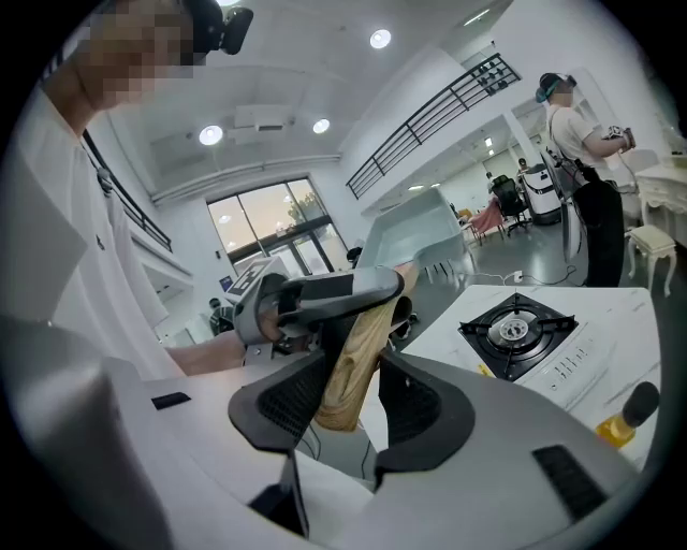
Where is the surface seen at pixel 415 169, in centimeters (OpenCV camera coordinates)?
(175.0, -280.8, 372.5)

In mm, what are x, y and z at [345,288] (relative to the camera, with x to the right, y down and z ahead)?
(-4, 10, 115)

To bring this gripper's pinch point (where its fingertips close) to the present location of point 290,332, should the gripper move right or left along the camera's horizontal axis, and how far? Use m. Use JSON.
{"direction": "left", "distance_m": 0.049}

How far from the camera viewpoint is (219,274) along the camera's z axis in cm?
327.1

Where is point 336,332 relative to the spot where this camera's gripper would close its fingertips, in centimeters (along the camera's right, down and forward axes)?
(-0.5, -0.4, 2.5)

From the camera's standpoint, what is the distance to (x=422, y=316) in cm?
207.4

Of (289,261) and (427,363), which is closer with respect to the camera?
(427,363)

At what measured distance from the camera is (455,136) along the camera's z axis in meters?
2.677

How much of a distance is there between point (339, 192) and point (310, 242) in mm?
2063

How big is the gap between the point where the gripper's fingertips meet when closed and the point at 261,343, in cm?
7.4

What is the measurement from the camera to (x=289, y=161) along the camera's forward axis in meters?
4.263

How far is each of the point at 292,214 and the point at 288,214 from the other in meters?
0.134

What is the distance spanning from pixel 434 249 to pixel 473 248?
155.09 inches

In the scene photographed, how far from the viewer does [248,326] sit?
0.406 ft

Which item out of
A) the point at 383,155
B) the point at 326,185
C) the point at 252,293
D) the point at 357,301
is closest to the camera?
the point at 357,301

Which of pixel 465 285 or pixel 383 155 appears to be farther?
pixel 383 155

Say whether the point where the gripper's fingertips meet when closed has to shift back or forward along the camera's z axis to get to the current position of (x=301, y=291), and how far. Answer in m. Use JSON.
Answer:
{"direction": "forward", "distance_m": 0.032}

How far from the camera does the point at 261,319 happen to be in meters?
0.130

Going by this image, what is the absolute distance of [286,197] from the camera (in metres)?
4.684

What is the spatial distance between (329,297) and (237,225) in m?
5.067

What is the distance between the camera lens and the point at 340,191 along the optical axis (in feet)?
17.402

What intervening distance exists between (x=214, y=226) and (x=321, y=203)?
330.9 centimetres

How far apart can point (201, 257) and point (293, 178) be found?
369.8 centimetres

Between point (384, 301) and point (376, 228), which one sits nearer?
point (384, 301)

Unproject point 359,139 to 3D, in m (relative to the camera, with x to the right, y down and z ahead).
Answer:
(0.276, -4.319, 4.304)

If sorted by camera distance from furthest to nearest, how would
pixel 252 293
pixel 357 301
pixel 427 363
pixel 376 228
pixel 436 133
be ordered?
pixel 436 133
pixel 376 228
pixel 252 293
pixel 357 301
pixel 427 363

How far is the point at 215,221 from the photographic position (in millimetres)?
3534
